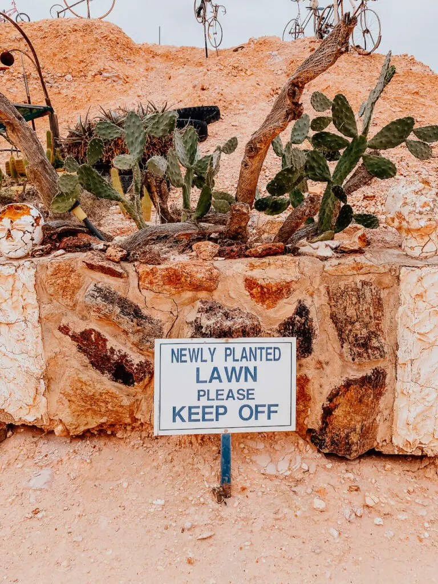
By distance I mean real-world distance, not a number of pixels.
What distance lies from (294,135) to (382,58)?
10.4m

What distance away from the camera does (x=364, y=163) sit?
6.95 feet

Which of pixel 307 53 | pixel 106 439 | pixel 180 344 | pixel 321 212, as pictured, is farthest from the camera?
pixel 307 53

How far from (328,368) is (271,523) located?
2.05 ft

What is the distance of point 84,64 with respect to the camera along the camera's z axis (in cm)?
1255

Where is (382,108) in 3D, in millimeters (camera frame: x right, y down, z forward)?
(2596, -2922, 6922)

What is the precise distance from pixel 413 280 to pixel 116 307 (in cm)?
119

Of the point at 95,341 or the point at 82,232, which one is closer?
the point at 95,341

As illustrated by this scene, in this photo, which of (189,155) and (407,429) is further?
(189,155)

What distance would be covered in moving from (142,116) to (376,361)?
4137 millimetres

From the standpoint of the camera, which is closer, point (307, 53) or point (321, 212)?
point (321, 212)

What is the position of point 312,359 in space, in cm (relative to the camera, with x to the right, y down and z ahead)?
(39, 28, 179)

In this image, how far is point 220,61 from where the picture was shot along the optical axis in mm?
10898

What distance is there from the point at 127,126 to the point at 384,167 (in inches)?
49.4

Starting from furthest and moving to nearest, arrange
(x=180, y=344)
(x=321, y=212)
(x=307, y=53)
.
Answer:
(x=307, y=53)
(x=321, y=212)
(x=180, y=344)

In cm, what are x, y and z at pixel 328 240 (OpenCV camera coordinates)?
(52, -24, 205)

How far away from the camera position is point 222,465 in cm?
162

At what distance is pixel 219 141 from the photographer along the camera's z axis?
21.0 ft

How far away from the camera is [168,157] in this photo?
215 centimetres

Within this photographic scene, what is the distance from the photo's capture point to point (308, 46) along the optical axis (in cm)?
1206

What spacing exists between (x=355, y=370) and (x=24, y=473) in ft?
4.59

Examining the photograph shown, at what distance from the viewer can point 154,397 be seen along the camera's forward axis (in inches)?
61.6

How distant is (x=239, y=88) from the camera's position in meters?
8.60
